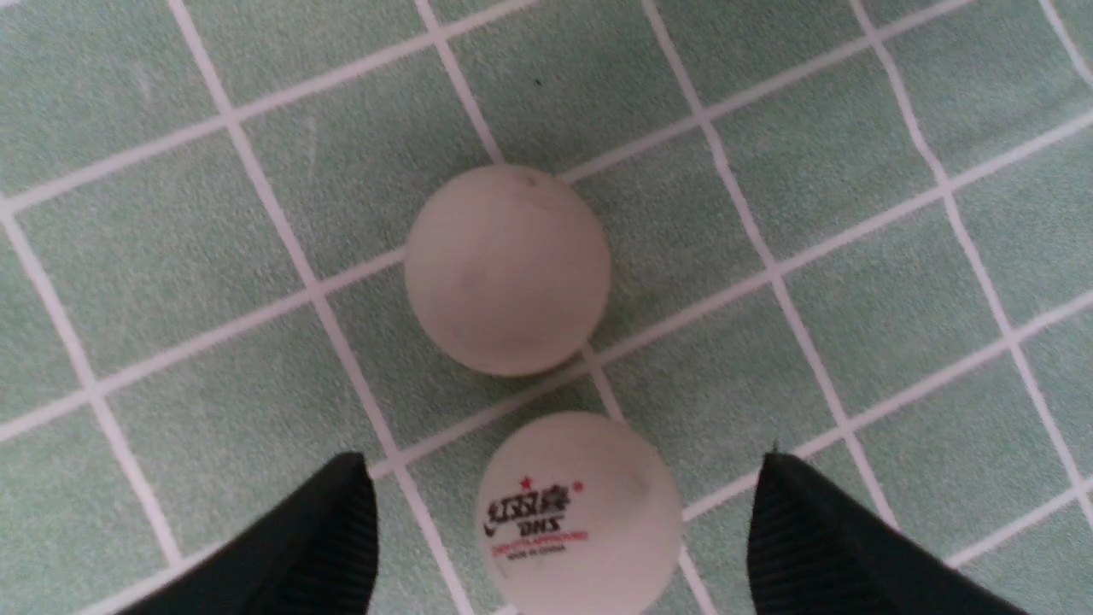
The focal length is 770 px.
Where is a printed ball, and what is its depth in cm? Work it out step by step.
Location: (580, 513)
Opposite edges: (476, 513), (681, 513)
Apparent span = 681 - 476 = 205 px
Physical span ≈ 3.8 cm
Distance from the camera = focal length * physical span / apparent span = 770 * 3.8 / 205 = 14.3 cm
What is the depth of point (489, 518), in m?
0.14
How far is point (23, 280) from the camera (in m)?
0.16
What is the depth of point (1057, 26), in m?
0.20
